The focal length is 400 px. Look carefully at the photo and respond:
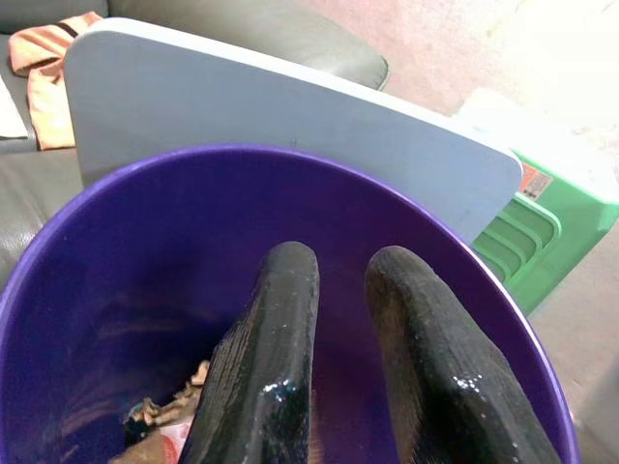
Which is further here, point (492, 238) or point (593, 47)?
point (593, 47)

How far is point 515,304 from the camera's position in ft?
0.872

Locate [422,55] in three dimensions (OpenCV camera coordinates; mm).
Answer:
(248, -409, 894)

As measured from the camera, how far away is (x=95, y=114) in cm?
26.7

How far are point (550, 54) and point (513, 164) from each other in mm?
560

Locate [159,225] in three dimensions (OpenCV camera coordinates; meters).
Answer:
(-0.103, -0.005, 0.259)

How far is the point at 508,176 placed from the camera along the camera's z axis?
35.8cm

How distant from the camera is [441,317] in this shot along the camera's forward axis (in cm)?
6.7

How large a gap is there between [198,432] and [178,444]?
0.306m

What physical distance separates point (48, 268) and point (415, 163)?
0.892ft

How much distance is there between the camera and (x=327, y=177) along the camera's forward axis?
305 millimetres

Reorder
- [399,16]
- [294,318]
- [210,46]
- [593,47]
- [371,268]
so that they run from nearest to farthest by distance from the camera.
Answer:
[294,318], [371,268], [210,46], [593,47], [399,16]

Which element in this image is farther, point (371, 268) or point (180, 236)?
point (180, 236)

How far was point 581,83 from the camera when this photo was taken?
0.733m

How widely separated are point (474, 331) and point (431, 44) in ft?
3.120

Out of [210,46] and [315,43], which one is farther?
[315,43]

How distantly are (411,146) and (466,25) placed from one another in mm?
665

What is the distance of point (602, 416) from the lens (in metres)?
0.948

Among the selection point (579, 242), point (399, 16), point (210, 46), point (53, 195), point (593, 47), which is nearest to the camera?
point (210, 46)

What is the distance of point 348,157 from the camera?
0.319 m

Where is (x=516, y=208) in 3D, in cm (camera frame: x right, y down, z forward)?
(29.1, -3.6, 56.0)

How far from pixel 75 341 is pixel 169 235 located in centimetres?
8.8

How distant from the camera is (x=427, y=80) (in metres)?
0.904
